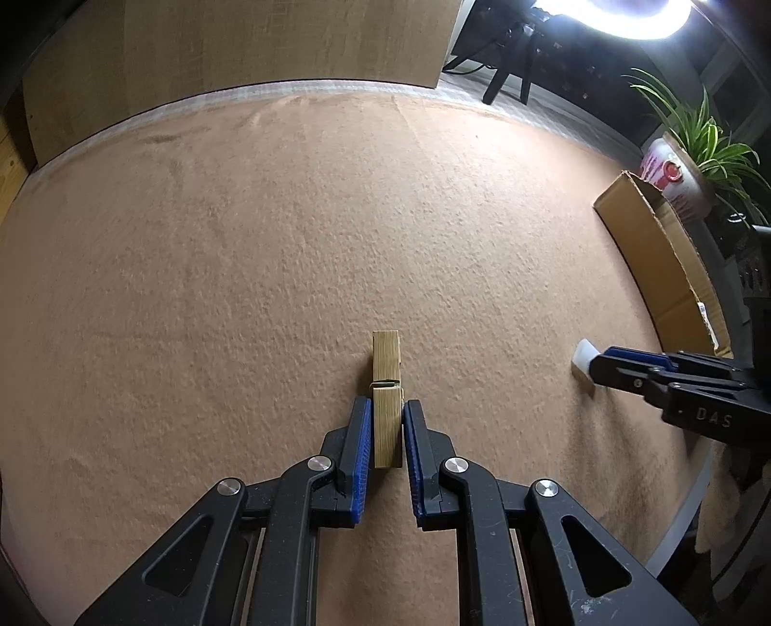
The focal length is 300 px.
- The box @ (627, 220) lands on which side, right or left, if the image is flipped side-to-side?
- Left.
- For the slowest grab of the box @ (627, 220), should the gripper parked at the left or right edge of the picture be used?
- Left.
